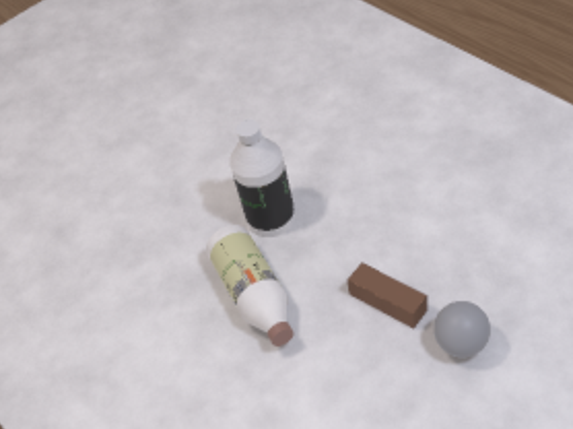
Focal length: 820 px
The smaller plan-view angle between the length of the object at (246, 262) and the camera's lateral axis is 64°.
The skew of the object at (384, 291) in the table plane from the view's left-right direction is 38°.
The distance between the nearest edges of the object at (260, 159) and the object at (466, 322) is 10.3 inches.
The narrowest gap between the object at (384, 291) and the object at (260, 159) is 5.4 inches.
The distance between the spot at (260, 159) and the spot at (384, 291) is 9.0 inches.
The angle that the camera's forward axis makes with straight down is 42°.
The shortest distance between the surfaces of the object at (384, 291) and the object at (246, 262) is 3.1 inches.
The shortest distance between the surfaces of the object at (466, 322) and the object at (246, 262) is 6.6 inches.
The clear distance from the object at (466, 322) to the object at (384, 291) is 1.0 inches.
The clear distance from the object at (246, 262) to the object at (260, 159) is 0.8 inches.
